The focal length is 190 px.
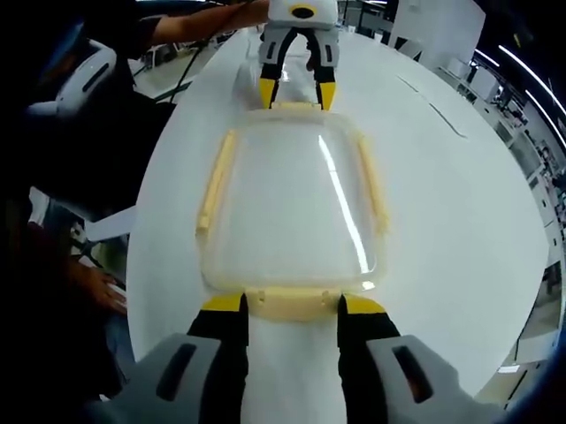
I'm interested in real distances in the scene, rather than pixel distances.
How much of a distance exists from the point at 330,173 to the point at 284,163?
46 millimetres

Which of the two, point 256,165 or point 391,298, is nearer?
point 391,298

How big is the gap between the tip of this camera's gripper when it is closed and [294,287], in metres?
0.011

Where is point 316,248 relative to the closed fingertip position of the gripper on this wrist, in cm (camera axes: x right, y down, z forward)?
(0.6, -2.9, 1.5)

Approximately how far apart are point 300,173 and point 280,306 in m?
0.119

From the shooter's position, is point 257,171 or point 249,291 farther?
point 257,171

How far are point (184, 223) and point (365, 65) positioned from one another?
61.1 cm

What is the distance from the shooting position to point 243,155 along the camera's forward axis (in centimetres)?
18.5

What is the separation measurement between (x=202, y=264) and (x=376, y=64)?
2.340 feet

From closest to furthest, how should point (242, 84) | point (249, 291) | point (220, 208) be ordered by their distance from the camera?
1. point (249, 291)
2. point (220, 208)
3. point (242, 84)

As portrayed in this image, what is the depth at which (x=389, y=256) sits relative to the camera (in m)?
0.142

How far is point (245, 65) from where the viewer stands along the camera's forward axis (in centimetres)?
33.7

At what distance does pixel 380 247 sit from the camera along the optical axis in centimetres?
14.5

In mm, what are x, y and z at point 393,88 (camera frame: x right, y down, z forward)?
(240, -302, 320)

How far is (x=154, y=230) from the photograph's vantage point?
142mm

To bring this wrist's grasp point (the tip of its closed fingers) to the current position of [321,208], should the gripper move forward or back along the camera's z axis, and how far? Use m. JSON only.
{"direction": "forward", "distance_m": 0.031}

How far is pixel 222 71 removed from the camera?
323 millimetres

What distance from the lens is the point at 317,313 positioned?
11.4 centimetres

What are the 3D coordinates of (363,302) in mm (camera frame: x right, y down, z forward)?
(39, 48, 90)

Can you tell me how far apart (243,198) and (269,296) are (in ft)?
0.290

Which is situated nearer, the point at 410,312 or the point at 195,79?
the point at 410,312

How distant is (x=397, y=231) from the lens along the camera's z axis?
153 millimetres

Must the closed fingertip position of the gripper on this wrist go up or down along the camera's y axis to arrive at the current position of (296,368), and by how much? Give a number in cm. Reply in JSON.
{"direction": "down", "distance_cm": 5.5}

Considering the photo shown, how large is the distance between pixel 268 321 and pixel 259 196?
10.4cm

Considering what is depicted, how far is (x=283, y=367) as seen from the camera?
0.101 meters

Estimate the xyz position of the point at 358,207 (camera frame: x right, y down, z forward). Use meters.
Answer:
(0.059, -0.007, 0.161)

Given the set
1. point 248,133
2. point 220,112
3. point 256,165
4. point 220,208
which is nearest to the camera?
point 220,208
